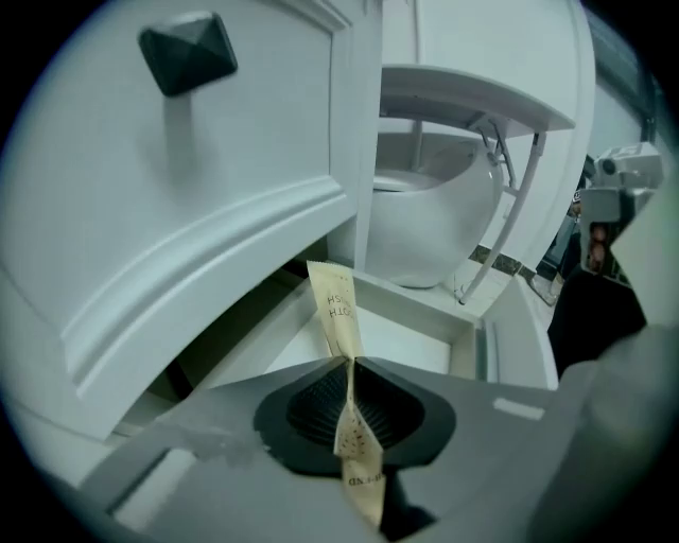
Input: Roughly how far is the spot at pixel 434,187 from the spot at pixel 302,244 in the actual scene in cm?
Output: ~48.6 centimeters
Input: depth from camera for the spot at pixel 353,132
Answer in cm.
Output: The camera is 11.0 centimeters from the spot at pixel 353,132.
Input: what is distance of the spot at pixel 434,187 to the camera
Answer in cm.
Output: Depth: 40.7 centimeters.
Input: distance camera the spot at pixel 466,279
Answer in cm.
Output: About 72.2 centimeters from the camera.
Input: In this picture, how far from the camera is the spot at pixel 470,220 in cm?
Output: Depth: 43.3 centimeters.
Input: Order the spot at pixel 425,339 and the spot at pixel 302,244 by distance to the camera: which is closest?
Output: The spot at pixel 302,244 is closer to the camera.
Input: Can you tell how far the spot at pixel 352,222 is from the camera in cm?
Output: I'd say 19.3 centimeters.
